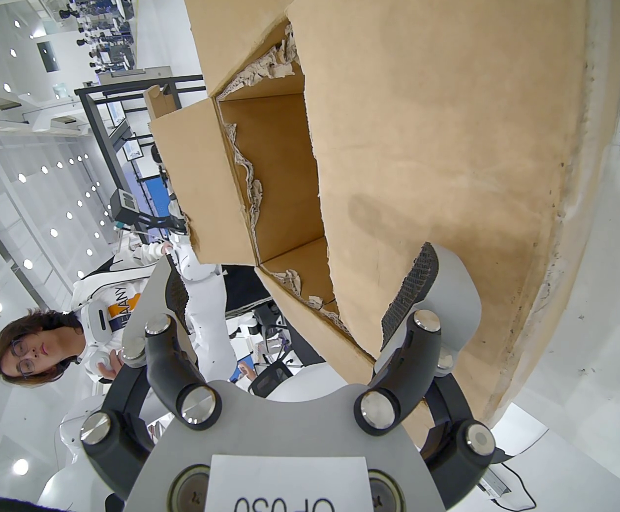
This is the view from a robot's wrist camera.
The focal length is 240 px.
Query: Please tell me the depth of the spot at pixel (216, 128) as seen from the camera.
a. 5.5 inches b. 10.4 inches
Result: b.
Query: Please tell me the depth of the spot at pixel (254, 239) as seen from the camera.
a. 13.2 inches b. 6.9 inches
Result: a.
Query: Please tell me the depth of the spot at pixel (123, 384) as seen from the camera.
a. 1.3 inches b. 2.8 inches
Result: b.
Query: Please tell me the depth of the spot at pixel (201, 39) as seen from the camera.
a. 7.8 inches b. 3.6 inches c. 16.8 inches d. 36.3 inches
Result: a.
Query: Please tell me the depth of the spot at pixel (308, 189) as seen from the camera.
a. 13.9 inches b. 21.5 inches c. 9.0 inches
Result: a.
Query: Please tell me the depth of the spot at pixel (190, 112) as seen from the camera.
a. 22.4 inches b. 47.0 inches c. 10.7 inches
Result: c.
